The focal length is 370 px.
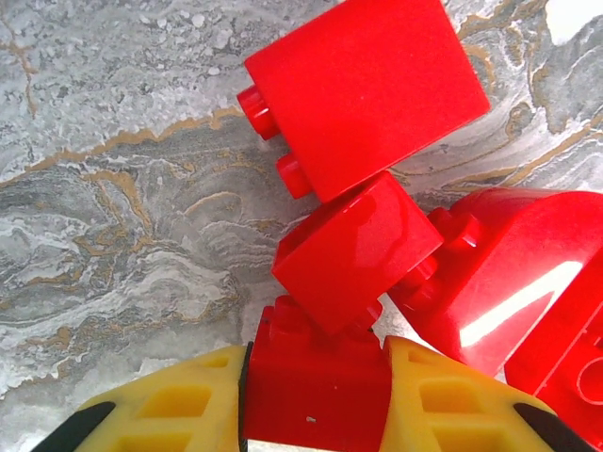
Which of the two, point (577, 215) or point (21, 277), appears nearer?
point (577, 215)

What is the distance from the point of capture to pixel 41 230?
0.341 feet

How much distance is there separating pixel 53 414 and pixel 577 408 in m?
0.15

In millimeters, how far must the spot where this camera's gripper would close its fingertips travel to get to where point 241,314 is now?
27

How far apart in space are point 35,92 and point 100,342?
0.07m

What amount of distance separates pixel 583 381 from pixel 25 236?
0.15m

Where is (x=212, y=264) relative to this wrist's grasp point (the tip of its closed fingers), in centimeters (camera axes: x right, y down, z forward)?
(-2.8, -2.4, 1.4)

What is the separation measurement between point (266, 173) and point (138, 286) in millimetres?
50

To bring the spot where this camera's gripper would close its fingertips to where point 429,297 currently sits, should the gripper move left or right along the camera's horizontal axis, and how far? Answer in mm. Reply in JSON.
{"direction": "right", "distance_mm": 26}

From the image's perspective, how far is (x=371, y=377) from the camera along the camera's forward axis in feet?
0.24

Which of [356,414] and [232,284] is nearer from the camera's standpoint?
[356,414]

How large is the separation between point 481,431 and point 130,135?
10.4cm

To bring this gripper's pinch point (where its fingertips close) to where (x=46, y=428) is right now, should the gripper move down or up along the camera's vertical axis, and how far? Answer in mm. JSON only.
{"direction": "down", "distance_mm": 27}

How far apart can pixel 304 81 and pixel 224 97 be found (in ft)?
0.12

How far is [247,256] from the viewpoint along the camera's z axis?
0.349 feet

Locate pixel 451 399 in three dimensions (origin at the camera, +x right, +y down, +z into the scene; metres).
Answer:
(0.027, 0.032, 0.069)

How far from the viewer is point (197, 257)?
0.11 metres

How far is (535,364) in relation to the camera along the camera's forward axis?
9.1 centimetres

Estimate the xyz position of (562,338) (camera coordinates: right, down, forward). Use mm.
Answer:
(62, 27, 89)

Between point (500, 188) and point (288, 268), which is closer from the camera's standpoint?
point (288, 268)

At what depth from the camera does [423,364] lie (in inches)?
3.01

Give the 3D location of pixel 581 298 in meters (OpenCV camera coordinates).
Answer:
(0.067, 0.017, 0.089)

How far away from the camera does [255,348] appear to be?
0.259ft

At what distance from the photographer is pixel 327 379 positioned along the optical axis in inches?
2.78

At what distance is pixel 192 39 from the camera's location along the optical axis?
0.10 metres
